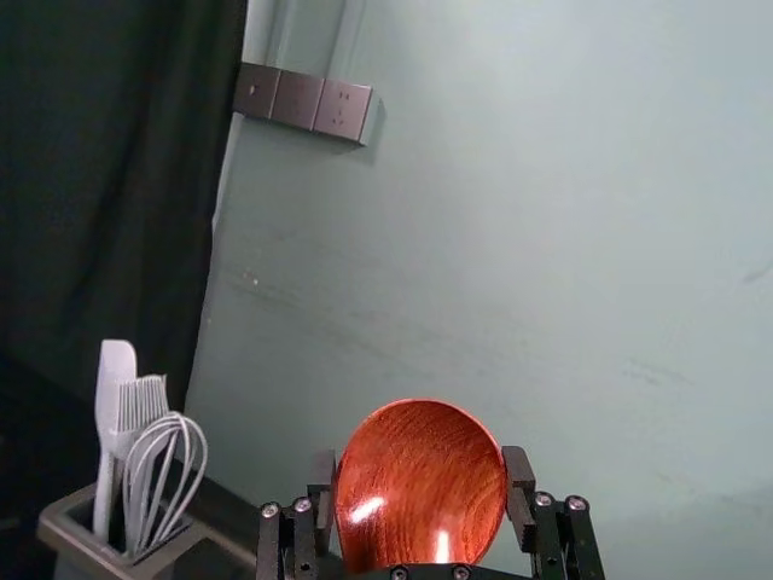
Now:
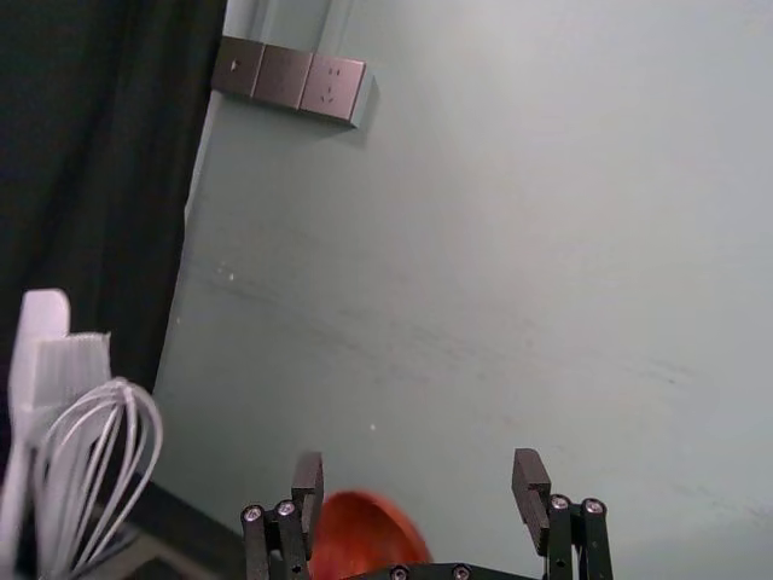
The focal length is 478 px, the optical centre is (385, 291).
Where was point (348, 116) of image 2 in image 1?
[357, 137]
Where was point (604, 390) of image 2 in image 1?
[592, 388]
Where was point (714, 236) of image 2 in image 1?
[693, 248]
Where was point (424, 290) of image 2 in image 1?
[429, 296]
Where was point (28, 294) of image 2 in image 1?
[104, 342]
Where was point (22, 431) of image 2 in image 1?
[109, 449]
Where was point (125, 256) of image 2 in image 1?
[160, 266]
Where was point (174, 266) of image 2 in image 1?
[204, 273]
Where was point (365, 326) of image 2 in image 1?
[376, 328]
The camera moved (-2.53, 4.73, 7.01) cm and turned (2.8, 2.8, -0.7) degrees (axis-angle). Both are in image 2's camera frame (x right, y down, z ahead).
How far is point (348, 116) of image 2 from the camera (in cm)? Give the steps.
In image 1: (357, 137)
Lens distortion: small
Corrected for the turn = (357, 137) rotated by (-2.8, -2.8, 0.7) degrees = (336, 161)
Shift in y = 161 - 116 = 45 px
Pixels from centre = 161 - 291 = -130 px
Depth = (focal length * move down - pixels from centre * move ahead) / shift = (478 * 4.73 - (-130) * 7.01) / 45 = (2260.94 - (-911.3)) / 45 = 3172.24 / 45 = 70.5 cm
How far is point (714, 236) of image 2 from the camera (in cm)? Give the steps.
In image 1: (693, 248)
Lens distortion: small
Corrected for the turn = (693, 248) rotated by (-2.8, -2.8, 0.7) degrees = (660, 276)
Shift in x = 660 - 714 = -54 px
Pixels from centre = 660 - 385 = 275 px
Depth = (focal length * move right - pixels from centre * move ahead) / shift = (478 * (-2.53) - 275 * 7.01) / (-54) = (-1209.34 - 1927.75) / (-54) = -3137.09 / (-54) = 58.1 cm
